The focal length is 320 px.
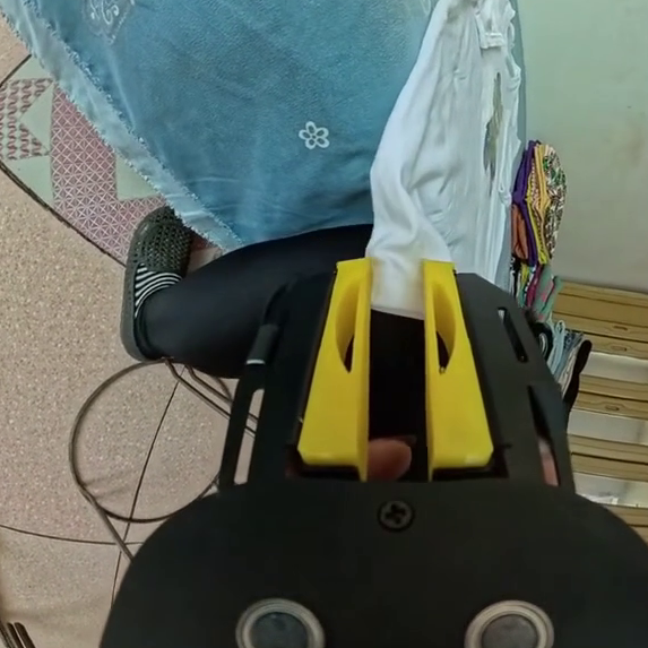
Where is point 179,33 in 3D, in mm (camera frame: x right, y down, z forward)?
(-94, -155, 124)

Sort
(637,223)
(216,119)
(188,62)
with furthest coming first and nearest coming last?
(637,223), (216,119), (188,62)

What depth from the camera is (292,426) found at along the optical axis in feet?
0.241

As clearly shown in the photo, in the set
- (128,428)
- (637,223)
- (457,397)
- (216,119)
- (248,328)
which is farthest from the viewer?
(637,223)

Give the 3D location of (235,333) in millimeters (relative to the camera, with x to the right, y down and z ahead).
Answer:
(-84, 10, 301)

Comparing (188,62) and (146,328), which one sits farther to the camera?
(146,328)

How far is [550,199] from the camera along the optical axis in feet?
2.327

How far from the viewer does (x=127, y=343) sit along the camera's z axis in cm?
50.1

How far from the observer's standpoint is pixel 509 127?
0.529m

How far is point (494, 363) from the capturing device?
0.076 meters

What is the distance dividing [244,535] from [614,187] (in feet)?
4.982

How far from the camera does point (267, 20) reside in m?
0.109

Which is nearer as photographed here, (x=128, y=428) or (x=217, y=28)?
(x=217, y=28)

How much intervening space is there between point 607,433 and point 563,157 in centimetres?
144.3

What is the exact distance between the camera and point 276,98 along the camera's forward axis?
6.14 inches

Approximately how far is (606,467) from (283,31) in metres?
2.013

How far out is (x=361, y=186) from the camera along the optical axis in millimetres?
212

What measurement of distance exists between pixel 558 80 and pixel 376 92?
1043 millimetres

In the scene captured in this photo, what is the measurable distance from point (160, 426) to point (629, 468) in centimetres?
201.3

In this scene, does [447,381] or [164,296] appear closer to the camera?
[447,381]

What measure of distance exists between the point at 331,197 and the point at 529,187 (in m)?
0.849

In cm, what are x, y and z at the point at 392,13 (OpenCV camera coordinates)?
(2.8, -17.1, 11.8)

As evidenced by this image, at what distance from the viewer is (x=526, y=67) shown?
63.2cm
